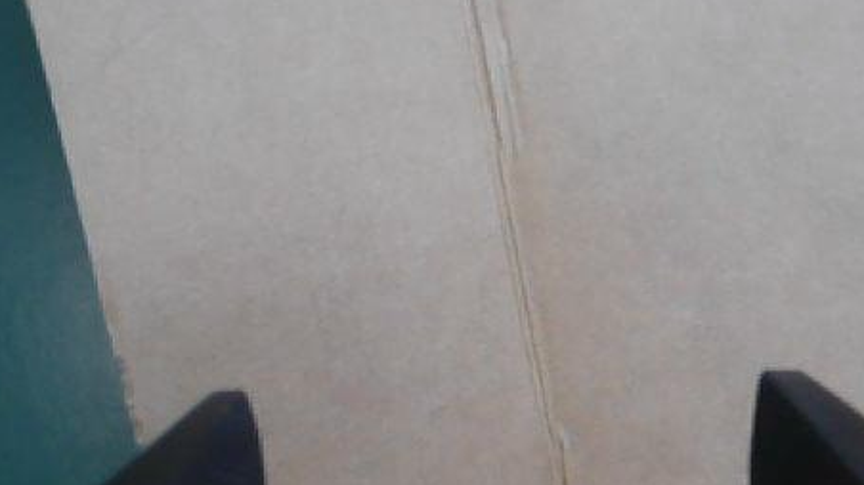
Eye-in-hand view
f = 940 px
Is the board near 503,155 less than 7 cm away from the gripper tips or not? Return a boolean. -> false
